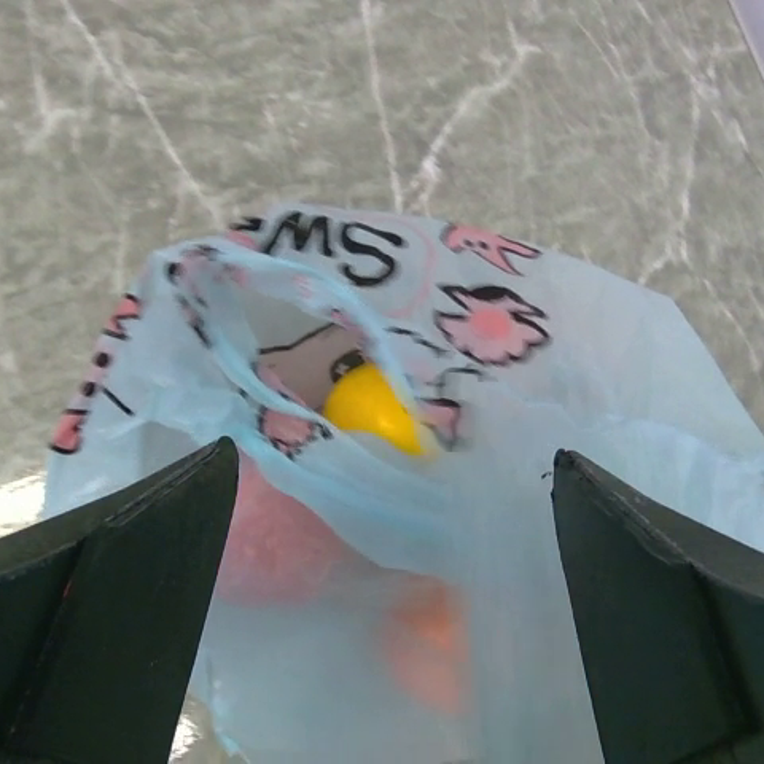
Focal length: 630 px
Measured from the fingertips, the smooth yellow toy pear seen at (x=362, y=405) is 6 in away.
